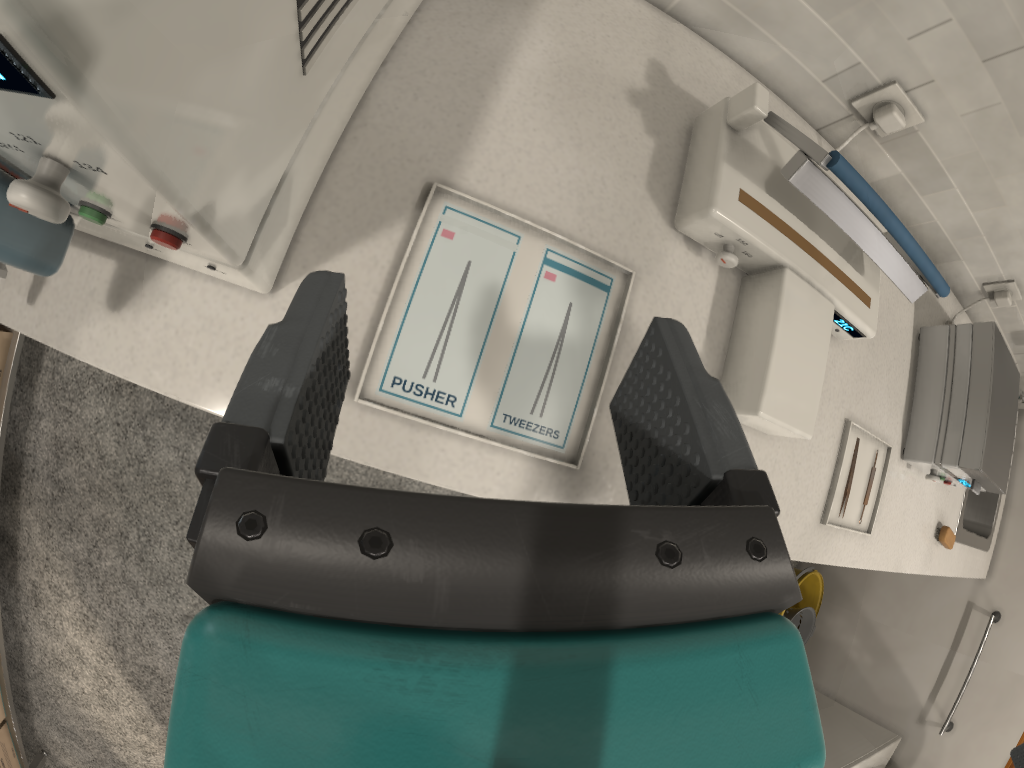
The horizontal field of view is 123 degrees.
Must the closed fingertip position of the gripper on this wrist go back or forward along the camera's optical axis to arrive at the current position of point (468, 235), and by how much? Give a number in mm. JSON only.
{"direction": "forward", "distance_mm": 252}

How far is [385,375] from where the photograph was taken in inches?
14.36

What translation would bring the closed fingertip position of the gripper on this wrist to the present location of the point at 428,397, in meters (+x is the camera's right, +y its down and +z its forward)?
(-0.062, 0.021, 0.245)

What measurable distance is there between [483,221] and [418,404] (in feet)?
0.535

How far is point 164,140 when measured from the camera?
0.350 feet

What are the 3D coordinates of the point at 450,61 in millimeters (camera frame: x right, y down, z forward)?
(-58, -307, 378)

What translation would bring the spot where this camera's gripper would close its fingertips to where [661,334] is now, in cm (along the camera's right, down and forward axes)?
(4.4, -0.2, -1.2)

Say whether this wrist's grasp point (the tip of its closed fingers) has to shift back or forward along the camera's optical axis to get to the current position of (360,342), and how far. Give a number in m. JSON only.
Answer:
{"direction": "forward", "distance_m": 0.231}

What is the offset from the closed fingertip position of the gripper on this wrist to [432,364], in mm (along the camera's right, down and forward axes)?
(-58, -5, 243)

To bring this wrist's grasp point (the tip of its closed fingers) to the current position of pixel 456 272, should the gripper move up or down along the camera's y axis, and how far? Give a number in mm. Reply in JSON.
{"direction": "up", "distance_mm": 80}

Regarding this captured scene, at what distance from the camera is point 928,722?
0.909m

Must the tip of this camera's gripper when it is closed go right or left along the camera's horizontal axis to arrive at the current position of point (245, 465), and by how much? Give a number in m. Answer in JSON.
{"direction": "left", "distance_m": 0.038}

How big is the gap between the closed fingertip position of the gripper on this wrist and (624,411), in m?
0.043

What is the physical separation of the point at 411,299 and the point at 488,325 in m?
0.067

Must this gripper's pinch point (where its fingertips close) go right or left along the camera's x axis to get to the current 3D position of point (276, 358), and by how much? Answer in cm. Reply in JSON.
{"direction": "left", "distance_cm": 4.1}

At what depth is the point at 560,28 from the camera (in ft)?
1.360

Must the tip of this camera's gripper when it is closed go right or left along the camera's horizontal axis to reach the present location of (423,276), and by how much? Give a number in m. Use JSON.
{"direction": "left", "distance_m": 0.066}

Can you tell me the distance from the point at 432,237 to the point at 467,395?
0.438 feet

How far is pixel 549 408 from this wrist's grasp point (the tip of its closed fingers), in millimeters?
280

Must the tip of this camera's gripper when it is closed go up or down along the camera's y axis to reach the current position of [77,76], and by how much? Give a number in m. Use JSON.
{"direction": "up", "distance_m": 0.057}
